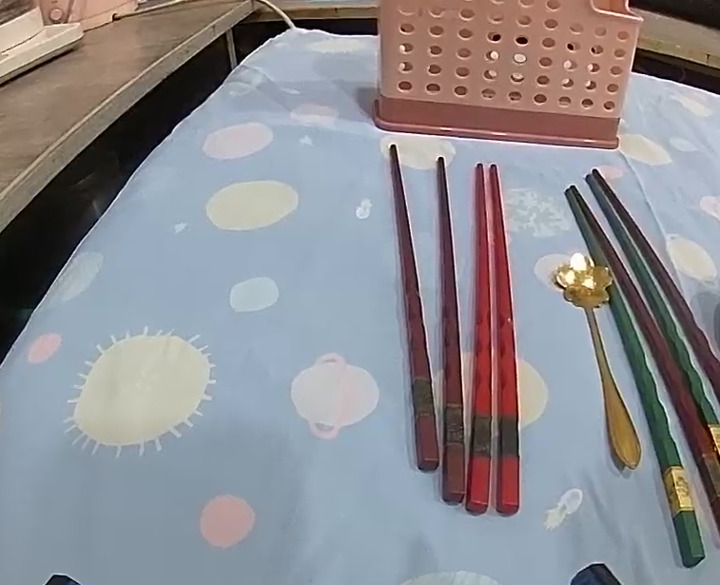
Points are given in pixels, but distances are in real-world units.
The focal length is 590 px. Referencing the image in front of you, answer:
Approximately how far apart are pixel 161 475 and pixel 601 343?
0.198 meters

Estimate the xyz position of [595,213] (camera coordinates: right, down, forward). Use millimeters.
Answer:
(142, -52, 334)

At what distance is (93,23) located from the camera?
0.621 metres

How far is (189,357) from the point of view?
0.247 metres

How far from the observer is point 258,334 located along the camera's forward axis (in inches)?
10.09

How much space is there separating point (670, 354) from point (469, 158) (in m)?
0.189

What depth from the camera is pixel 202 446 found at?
211mm

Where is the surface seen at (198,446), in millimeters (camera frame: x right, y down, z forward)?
(-62, 58, 211)

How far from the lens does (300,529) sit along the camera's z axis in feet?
0.610

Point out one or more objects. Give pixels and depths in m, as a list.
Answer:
- chopsticks (453, 364): 0.238 m
- pink holder (502, 51): 0.365 m

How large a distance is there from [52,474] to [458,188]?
0.268m

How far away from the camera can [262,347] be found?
25.0 cm

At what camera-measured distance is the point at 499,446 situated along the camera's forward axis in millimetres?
209

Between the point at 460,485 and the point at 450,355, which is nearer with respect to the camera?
the point at 460,485

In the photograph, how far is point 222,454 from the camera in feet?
0.684

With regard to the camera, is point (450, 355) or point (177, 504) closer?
point (177, 504)

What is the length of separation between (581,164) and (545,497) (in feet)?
0.857
